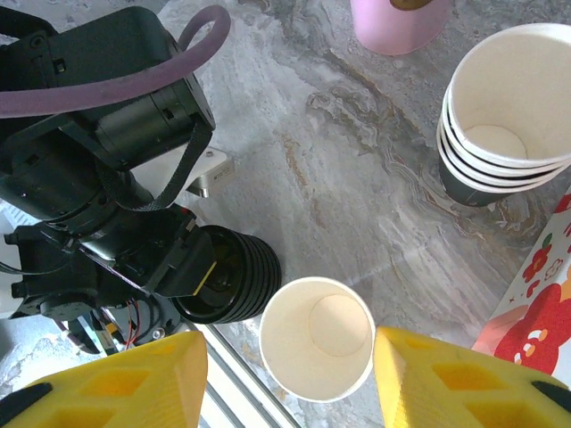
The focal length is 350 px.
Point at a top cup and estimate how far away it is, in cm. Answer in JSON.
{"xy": [510, 85], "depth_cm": 24.6}
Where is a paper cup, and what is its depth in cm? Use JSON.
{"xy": [318, 325], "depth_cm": 35.9}
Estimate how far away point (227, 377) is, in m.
0.380
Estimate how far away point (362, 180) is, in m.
0.380
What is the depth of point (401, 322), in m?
0.339
